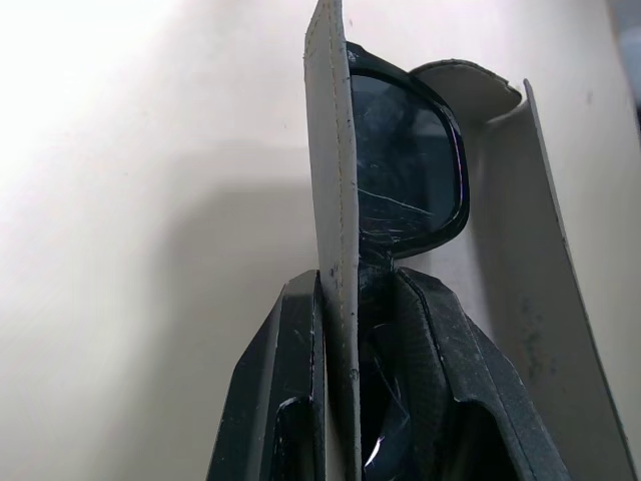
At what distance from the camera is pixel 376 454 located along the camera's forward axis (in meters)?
0.082

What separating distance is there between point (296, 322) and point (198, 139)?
0.359 feet

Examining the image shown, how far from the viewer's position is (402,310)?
0.271 ft

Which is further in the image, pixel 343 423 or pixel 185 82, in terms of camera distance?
pixel 185 82

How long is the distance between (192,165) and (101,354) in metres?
0.074

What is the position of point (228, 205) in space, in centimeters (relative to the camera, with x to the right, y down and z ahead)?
(-3.6, -1.4, 14.9)

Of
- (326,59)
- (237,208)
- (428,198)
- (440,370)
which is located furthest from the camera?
(237,208)

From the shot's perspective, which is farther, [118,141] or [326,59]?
[118,141]

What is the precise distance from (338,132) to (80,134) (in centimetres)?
12.6

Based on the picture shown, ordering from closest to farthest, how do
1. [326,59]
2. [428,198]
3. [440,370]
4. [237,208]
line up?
[440,370] → [326,59] → [428,198] → [237,208]

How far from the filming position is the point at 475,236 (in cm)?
14.7

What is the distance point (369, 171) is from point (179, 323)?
0.081 metres

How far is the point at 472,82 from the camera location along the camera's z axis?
13.6 centimetres

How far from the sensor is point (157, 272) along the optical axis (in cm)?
13.9

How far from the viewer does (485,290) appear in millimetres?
143

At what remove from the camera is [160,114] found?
15.9 centimetres

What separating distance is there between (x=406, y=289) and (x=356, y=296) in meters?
0.015

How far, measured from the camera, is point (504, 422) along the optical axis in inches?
2.27

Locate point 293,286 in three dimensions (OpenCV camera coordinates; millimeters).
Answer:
(-7, 10, 88)

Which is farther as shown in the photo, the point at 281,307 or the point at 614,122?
the point at 614,122

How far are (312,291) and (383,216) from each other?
3.3 cm

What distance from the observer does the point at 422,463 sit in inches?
2.68

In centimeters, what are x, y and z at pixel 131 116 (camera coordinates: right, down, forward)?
(-7.7, -5.0, 15.7)
